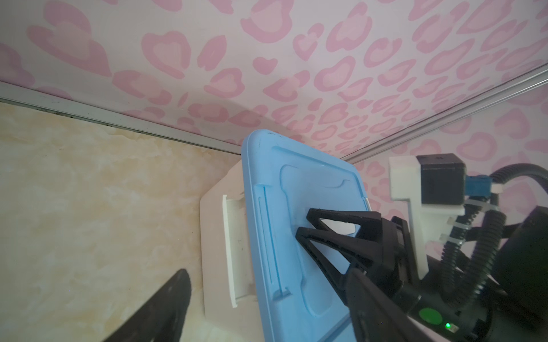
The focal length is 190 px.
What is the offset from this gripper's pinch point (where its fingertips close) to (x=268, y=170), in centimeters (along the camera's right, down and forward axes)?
(0.3, -5.1, 11.7)

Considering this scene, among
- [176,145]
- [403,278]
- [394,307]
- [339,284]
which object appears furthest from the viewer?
[176,145]

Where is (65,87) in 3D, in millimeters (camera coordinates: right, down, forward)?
(-270, -104, 256)

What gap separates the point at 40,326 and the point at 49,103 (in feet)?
0.79

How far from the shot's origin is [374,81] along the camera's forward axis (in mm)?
378

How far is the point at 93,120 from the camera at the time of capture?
0.27 metres

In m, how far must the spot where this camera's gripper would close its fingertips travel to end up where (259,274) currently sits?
0.09

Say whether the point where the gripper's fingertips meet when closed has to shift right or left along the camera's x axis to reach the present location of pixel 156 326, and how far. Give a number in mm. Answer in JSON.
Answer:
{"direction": "left", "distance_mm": 38}

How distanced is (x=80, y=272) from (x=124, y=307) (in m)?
0.06

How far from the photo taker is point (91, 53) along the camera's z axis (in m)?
0.23

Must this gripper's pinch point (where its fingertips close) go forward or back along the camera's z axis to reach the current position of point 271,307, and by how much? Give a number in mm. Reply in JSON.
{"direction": "forward", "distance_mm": 68}

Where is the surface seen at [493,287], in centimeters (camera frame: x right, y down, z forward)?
(18.3, 8.8, 15.4)

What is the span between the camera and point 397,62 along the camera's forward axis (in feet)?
1.13

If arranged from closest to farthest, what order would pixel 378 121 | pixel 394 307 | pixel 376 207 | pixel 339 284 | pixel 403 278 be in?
pixel 394 307 < pixel 403 278 < pixel 339 284 < pixel 378 121 < pixel 376 207

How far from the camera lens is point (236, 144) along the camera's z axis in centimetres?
47.5

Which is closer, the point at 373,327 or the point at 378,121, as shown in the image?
the point at 373,327

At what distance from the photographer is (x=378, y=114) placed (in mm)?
495

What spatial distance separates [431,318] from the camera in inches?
6.27

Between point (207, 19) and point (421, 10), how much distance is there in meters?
0.29

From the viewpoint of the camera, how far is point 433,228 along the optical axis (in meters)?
0.15

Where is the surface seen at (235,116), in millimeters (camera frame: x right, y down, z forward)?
(-62, -102, 386)

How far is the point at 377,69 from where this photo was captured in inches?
13.79

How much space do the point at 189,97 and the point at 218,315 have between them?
0.30 metres

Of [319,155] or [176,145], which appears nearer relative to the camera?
[319,155]

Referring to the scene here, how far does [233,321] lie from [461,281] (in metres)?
0.22

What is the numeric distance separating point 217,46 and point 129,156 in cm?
19.5
